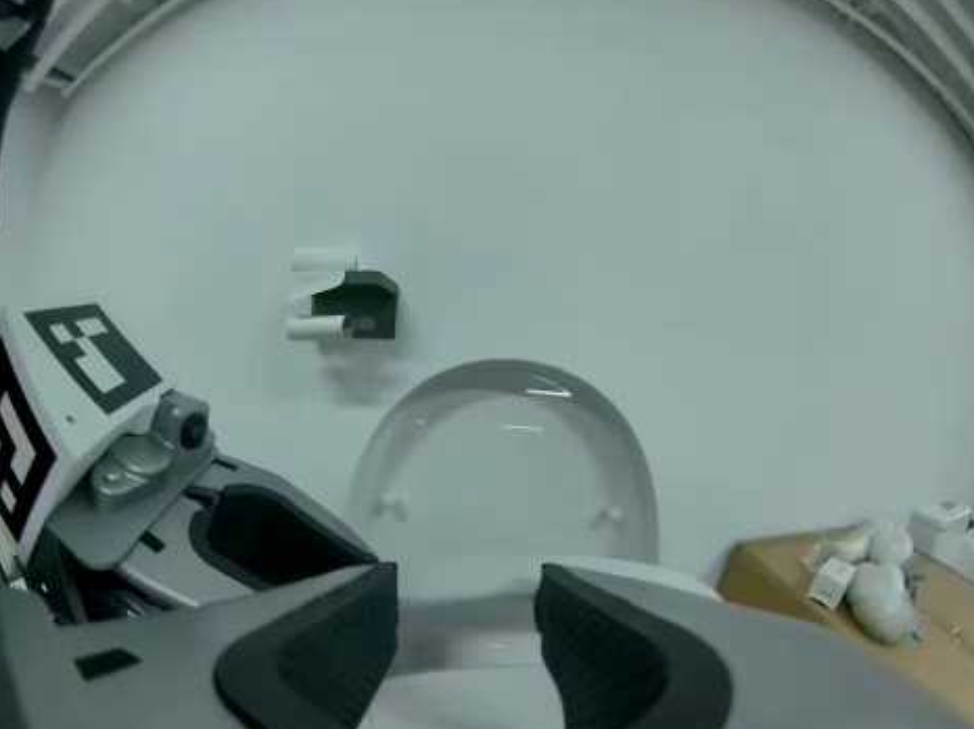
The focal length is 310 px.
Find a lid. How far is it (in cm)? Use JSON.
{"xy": [500, 456], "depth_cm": 36.4}
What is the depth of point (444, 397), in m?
0.353
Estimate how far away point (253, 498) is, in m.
0.150
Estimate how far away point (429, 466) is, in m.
0.361
